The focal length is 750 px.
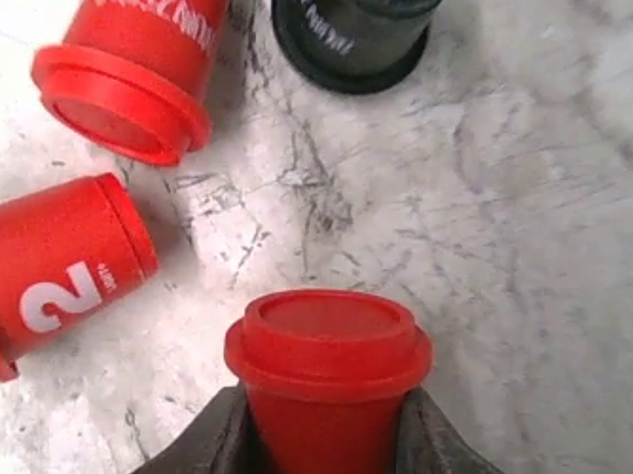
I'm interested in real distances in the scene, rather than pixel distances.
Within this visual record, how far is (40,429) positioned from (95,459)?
14mm

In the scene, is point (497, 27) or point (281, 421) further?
point (497, 27)

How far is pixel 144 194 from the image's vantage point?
6.86 inches

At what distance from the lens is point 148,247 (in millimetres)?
153

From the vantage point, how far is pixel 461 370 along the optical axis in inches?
7.22

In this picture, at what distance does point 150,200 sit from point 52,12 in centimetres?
4.6

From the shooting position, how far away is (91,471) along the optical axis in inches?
6.71

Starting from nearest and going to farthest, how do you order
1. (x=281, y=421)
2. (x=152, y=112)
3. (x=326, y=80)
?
(x=281, y=421) → (x=152, y=112) → (x=326, y=80)

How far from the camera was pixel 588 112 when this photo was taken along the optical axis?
0.623 feet

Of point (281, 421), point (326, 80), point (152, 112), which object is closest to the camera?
point (281, 421)

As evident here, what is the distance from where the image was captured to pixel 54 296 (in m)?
0.144

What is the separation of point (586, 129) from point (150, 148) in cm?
10.8

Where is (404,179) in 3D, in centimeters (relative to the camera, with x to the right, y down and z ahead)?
(2.1, -1.4, 18.3)

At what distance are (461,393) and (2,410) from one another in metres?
0.109

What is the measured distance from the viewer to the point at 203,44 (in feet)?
0.503

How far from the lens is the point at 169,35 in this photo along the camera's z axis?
146 mm

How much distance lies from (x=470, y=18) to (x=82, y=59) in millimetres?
95

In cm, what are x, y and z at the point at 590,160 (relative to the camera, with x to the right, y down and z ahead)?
(6.9, -1.9, 19.0)

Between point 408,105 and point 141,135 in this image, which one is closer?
point 141,135

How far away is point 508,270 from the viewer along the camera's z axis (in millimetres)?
186

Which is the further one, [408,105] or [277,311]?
[408,105]

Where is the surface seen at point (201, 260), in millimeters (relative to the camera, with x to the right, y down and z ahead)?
(-27, 6, 175)

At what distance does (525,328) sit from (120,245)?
3.99 inches
